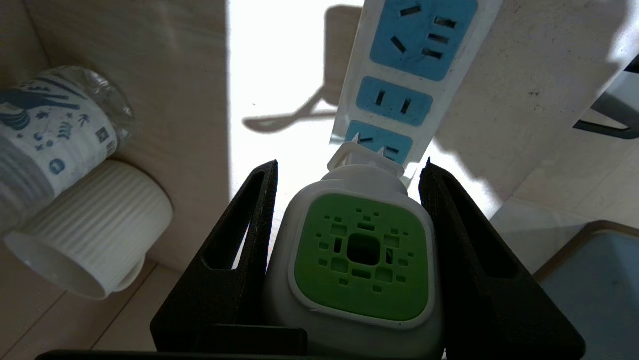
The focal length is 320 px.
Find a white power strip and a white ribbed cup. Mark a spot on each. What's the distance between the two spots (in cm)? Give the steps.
White power strip: pixel (399, 65), depth ≈ 14.7 cm
White ribbed cup: pixel (94, 224), depth ≈ 26.1 cm
Offset across the image ≈ 23.7 cm
Depth offset = 26.1 − 14.7 = 11.4 cm
Total distance = √(offset across the image² + depth offset²) = √(23.7² + 11.4²) = 26.3 cm
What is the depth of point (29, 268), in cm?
29.1
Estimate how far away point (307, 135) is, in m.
0.223
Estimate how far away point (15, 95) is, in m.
0.205
